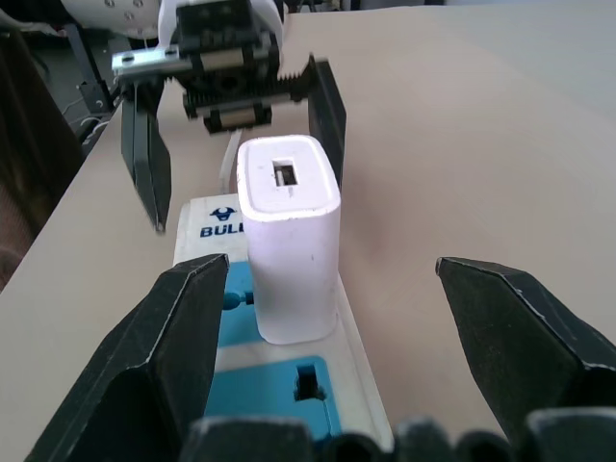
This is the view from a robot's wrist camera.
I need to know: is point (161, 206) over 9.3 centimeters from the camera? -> yes
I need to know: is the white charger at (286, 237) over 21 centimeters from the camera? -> no
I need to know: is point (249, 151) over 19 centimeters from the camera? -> no
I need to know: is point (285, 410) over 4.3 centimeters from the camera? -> yes
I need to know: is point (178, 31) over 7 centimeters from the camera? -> yes
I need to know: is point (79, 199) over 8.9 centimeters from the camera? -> yes
